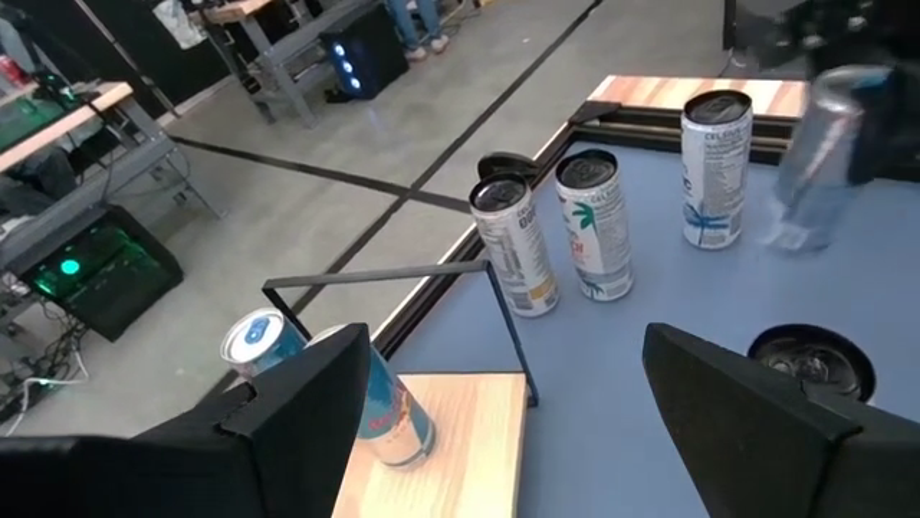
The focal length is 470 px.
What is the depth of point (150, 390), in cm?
193.1
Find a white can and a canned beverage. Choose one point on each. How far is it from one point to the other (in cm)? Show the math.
White can: at (499, 196), depth: about 42.0 cm
Canned beverage: at (590, 189), depth: about 38.7 cm
Difference across the image: about 7.3 cm
Depth difference = 42.0 - 38.7 = 3.3 cm
Straight-line distance = sqrt(difference across the image^2 + depth difference^2) = sqrt(7.3^2 + 3.3^2) = 8.0 cm
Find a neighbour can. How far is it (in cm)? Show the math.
Location: (263, 340)
Edge pixels: (233, 368), (287, 320)
Apparent size = sqrt((287 - 233)^2 + (368 - 320)^2) = 72 px
Real size: about 5.0 cm
Distance from the camera = focal length * real size / apparent size = 470 * 5.0 / 72 = 32.6 cm
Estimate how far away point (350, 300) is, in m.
1.972
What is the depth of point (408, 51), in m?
3.678
